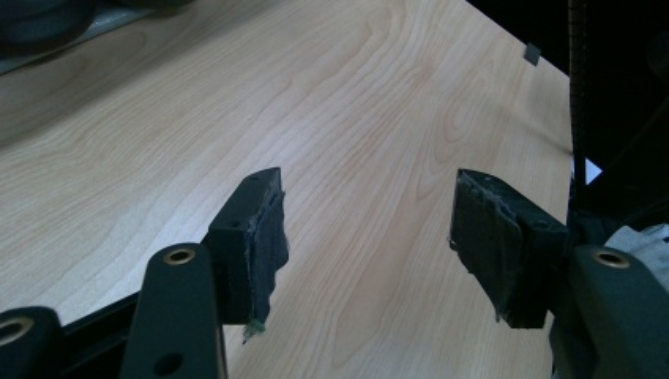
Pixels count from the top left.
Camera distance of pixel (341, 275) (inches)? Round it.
8 in
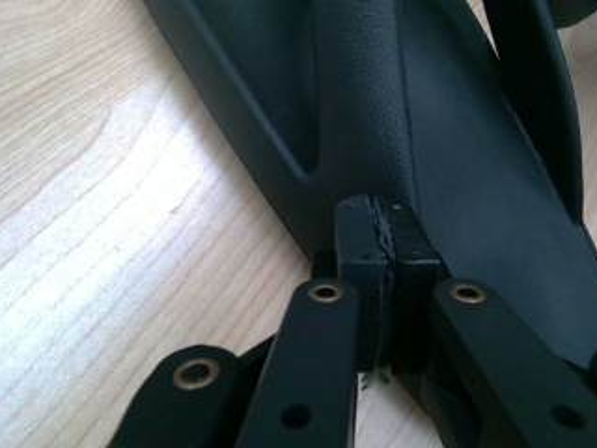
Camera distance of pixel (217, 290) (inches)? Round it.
5 in
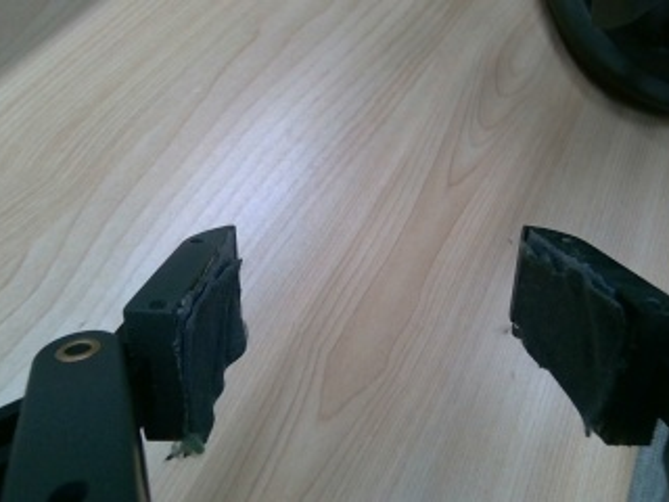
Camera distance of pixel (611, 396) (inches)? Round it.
3 in
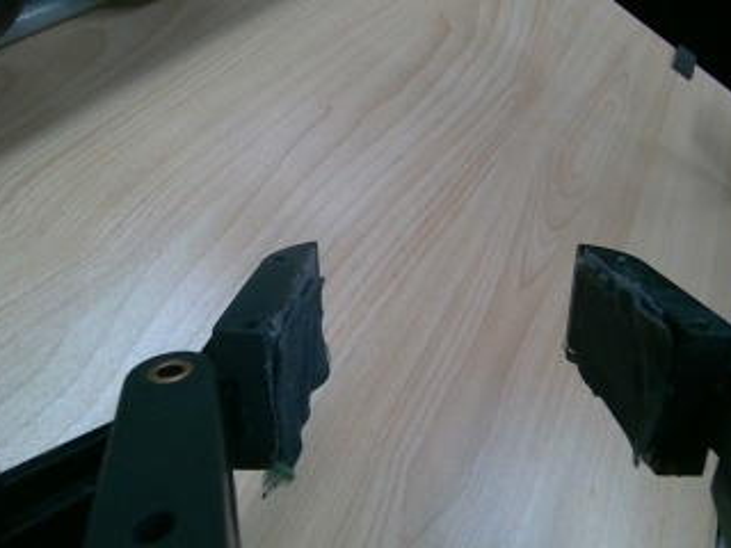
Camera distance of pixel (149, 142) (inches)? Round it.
8 in
